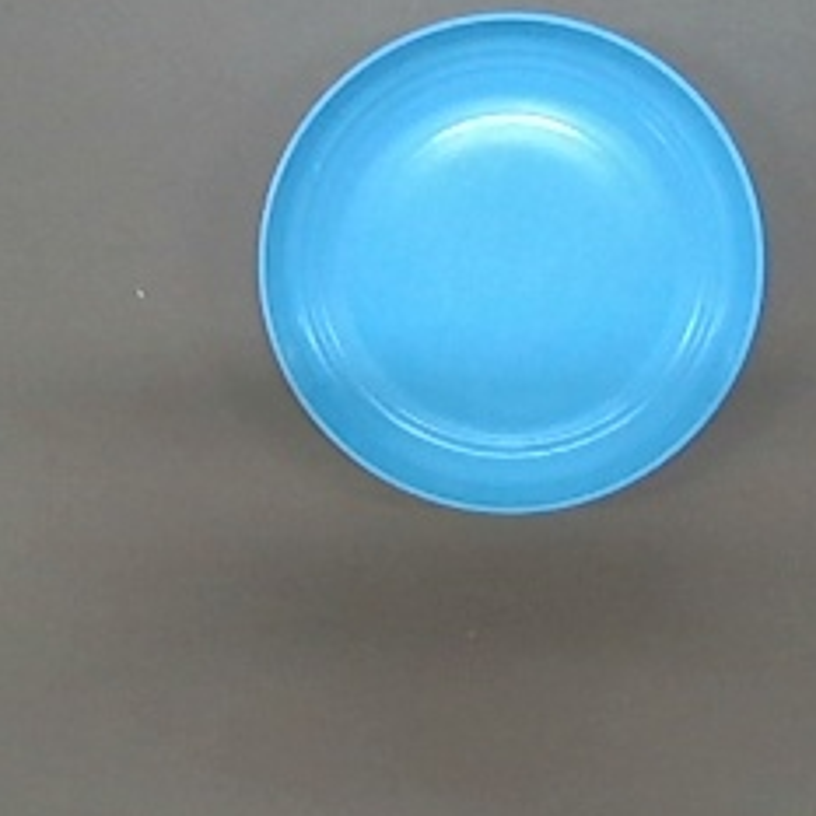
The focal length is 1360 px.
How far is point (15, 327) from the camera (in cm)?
56.7
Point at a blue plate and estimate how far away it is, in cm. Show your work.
Pixel: (513, 246)
Opposite edges: (260, 262), (761, 262)
Size in pixels = 761 - 260 = 501 px
Actual size ≈ 19.6 cm
Depth = focal length * actual size / size in pixels = 1360 * 19.6 / 501 = 53.2 cm
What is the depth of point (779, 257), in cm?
55.0
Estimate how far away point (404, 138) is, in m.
0.537
